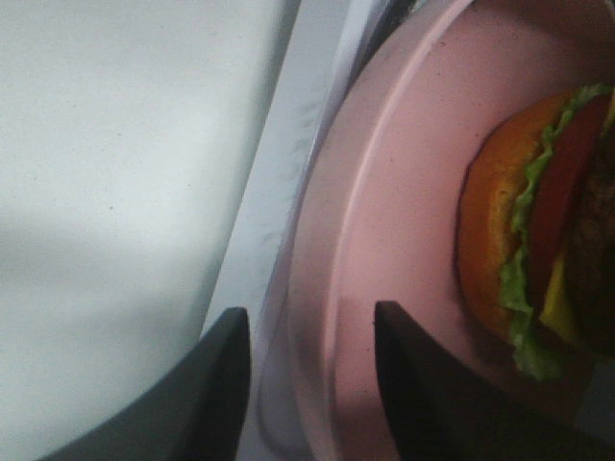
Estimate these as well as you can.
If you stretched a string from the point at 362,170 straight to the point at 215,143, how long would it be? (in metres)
0.077
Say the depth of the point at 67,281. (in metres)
0.145
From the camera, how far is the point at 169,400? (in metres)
0.076
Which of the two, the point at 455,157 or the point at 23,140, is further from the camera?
point at 455,157
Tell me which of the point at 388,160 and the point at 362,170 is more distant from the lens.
point at 388,160
